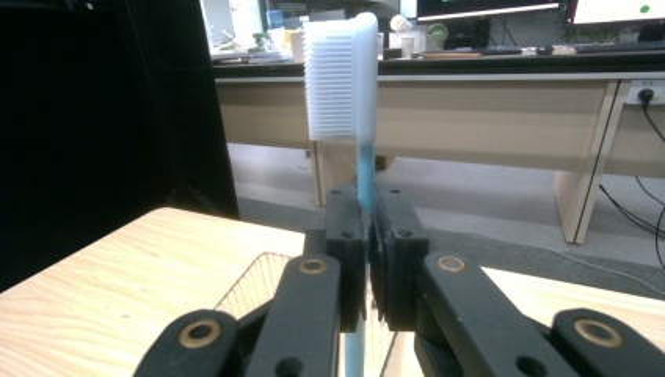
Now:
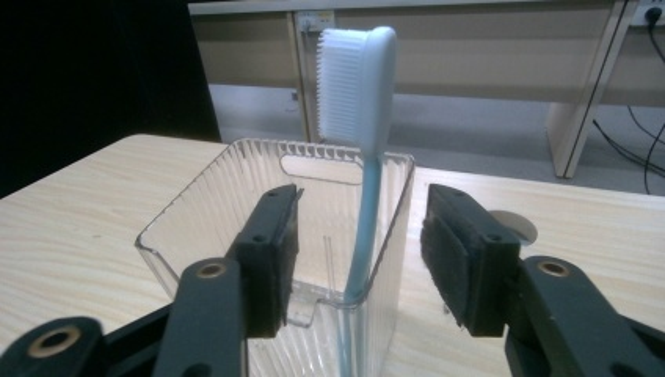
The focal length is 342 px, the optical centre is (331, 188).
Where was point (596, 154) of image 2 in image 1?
[606, 220]
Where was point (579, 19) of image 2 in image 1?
[576, 96]
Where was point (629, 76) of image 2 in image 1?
[629, 148]
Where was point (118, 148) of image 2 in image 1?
[146, 222]
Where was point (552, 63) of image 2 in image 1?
[554, 134]
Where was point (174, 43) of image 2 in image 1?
[200, 110]
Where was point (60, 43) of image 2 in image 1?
[99, 111]
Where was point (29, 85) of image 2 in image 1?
[66, 148]
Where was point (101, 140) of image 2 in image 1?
[123, 197]
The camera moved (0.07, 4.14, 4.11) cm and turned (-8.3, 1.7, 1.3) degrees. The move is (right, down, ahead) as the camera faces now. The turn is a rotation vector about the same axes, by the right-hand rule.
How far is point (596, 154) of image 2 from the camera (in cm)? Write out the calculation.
Same point in image 1: (606, 220)
Lens distortion: small
Without the rotation = (606, 220) rotated by (8.3, -1.7, -1.3) degrees = (589, 164)
Disparity in y = 164 - 154 = 10 px
Pixels from centre = 164 - 188 = -24 px
Depth = (focal length * move down - pixels from centre * move ahead) / disparity = (342 * 4.14 - (-24) * 4.11) / 10 = (1415.88 - (-98.64)) / 10 = 1514.52 / 10 = 151.5 cm
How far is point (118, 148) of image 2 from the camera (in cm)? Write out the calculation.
Same point in image 1: (146, 222)
Lens distortion: small
Without the rotation = (146, 222) rotated by (8.3, -1.7, -1.3) degrees = (134, 177)
Disparity in y = 177 - 148 = 29 px
Pixels from centre = 177 - 188 = -11 px
Depth = (focal length * move down - pixels from centre * move ahead) / disparity = (342 * 4.14 - (-11) * 4.11) / 29 = (1415.88 - (-45.21)) / 29 = 1461.09 / 29 = 50.4 cm
